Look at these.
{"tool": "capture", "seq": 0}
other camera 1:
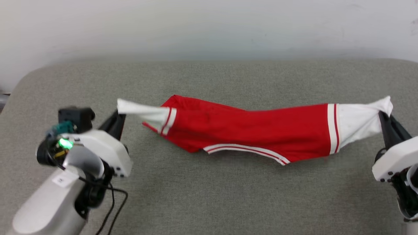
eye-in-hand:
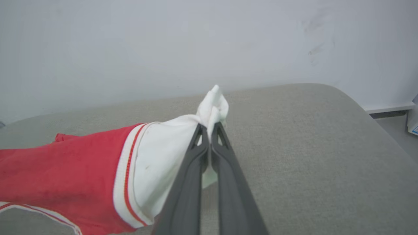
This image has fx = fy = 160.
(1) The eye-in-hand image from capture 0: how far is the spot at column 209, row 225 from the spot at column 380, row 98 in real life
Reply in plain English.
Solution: The 3D distance between the spot at column 380, row 98 and the spot at column 209, row 225 comes to 85.2 cm.
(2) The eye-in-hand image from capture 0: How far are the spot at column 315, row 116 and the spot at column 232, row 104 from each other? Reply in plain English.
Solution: The actual distance between the spot at column 315, row 116 and the spot at column 232, row 104 is close to 17.6 cm.
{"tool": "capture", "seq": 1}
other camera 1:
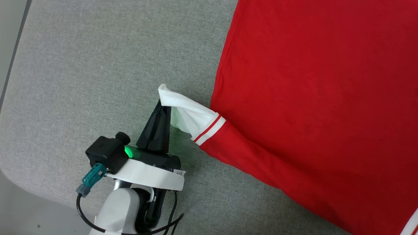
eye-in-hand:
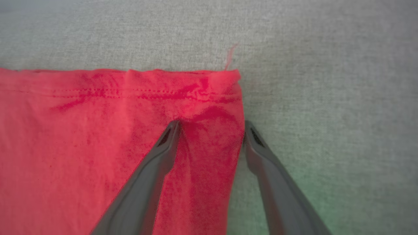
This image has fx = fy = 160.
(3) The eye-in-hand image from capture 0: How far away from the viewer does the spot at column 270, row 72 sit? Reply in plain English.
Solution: The spot at column 270, row 72 appears at a camera distance of 55.8 cm.
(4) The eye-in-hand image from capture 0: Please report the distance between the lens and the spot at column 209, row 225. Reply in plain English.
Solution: From where the picture was taken, the spot at column 209, row 225 is about 20.9 cm away.
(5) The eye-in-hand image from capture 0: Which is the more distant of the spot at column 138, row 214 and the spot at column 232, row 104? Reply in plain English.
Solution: Comparing the spot at column 232, row 104 and the spot at column 138, row 214, the more distant object is the spot at column 232, row 104.
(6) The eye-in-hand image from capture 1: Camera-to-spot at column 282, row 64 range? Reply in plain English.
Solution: The camera sees the spot at column 282, row 64 at a depth of 11.0 cm.
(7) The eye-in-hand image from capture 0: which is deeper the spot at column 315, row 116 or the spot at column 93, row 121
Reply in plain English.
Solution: Looking at the spot at column 315, row 116 and the spot at column 93, row 121, the one further back is the spot at column 93, row 121.
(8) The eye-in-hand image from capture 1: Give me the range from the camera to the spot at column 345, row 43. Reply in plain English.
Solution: The spot at column 345, row 43 has a depth from the camera of 10.1 cm.
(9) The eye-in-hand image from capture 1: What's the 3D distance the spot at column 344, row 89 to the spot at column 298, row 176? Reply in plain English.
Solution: The distance from the spot at column 344, row 89 to the spot at column 298, row 176 is 6.3 cm.
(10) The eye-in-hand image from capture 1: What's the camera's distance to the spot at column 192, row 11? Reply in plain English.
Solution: The distance between the camera and the spot at column 192, row 11 comes out to 12.7 cm.
